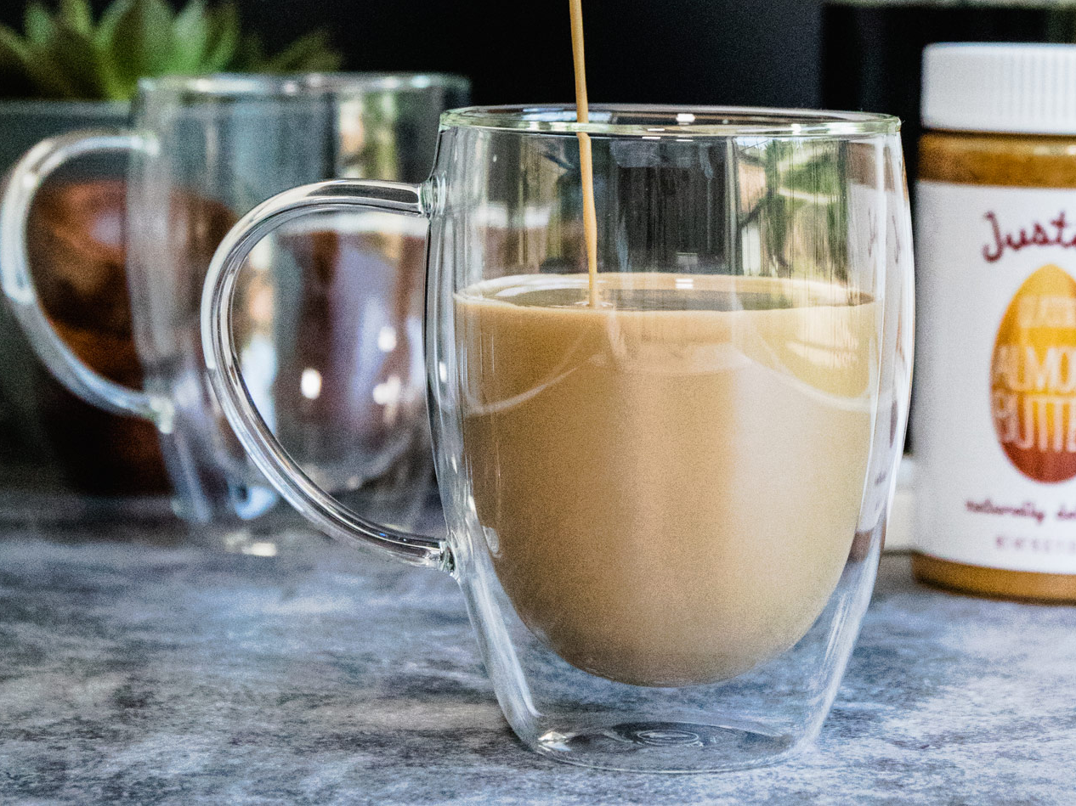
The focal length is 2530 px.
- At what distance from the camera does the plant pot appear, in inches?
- From the look of it, the plant pot is 25.8 inches from the camera.
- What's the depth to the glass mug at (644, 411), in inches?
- Relative to the camera, the glass mug at (644, 411) sits at a depth of 18.1 inches.
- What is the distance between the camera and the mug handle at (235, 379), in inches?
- The distance between the lens and the mug handle at (235, 379) is 19.2 inches.
